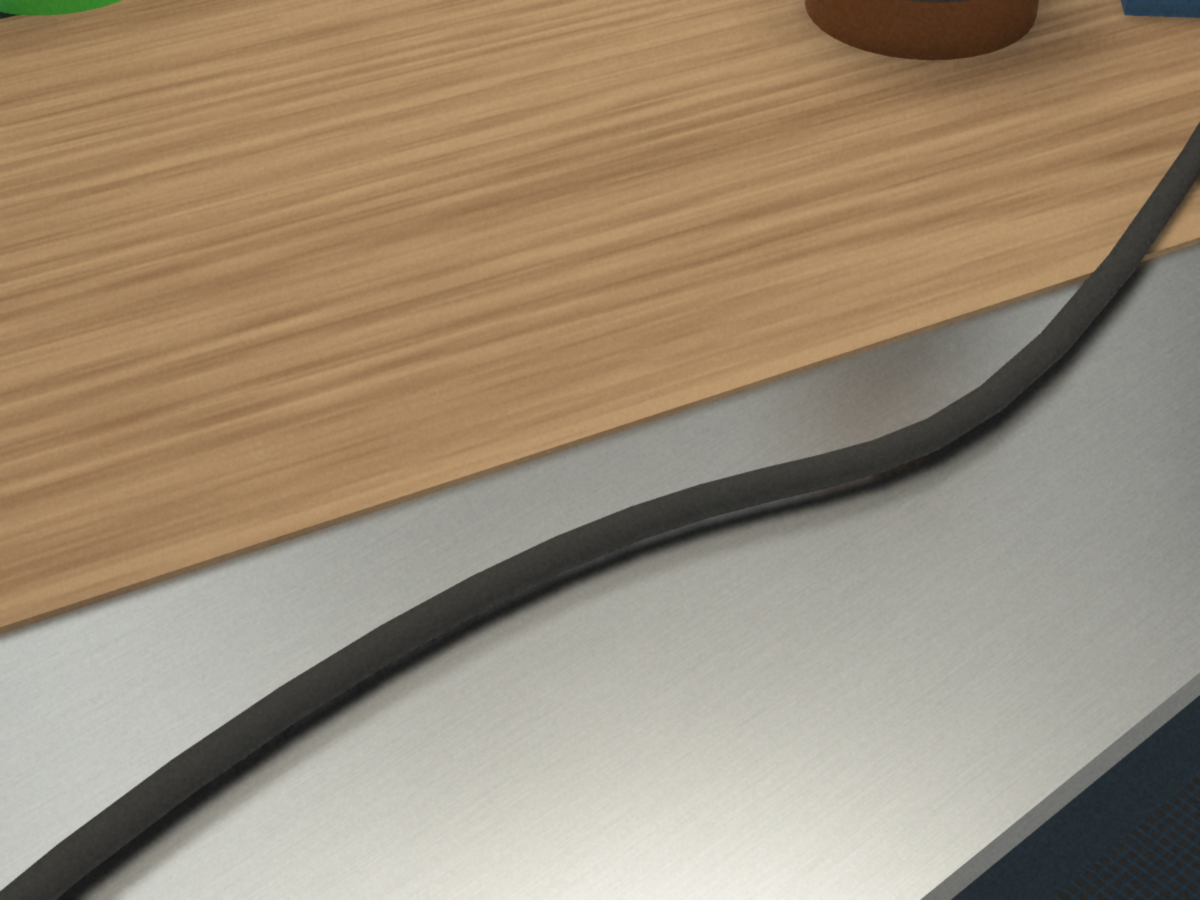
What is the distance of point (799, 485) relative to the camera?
1.061 feet

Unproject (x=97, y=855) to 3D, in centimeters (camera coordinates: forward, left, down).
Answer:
(26.4, 7.1, 5.7)

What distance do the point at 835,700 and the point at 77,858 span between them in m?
0.115

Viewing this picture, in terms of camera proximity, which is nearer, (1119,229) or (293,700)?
(293,700)

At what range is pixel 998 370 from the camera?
34.6 centimetres

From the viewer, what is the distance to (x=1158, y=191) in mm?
391

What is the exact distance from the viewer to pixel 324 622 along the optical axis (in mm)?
306

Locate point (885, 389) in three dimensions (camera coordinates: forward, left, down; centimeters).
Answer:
(35.2, -5.4, -1.1)

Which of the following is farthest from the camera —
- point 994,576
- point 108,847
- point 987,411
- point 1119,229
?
point 1119,229

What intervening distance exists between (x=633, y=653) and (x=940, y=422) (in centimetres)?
7.4

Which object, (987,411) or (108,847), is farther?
(987,411)

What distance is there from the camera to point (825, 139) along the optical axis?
0.420 metres

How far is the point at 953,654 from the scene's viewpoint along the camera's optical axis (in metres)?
0.299

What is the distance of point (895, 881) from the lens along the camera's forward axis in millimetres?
265

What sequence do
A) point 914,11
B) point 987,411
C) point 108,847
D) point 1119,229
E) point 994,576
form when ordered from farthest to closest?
1. point 914,11
2. point 1119,229
3. point 987,411
4. point 994,576
5. point 108,847

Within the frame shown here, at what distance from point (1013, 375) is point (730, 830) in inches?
4.47

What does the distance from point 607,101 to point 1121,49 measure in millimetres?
125

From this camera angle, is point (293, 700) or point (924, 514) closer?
point (293, 700)

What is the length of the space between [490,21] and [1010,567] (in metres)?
0.219

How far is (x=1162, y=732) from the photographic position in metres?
0.291

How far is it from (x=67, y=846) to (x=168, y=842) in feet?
0.051

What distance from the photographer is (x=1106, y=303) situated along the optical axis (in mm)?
366

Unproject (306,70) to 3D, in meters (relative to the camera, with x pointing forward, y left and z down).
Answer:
(0.447, 0.070, -0.090)
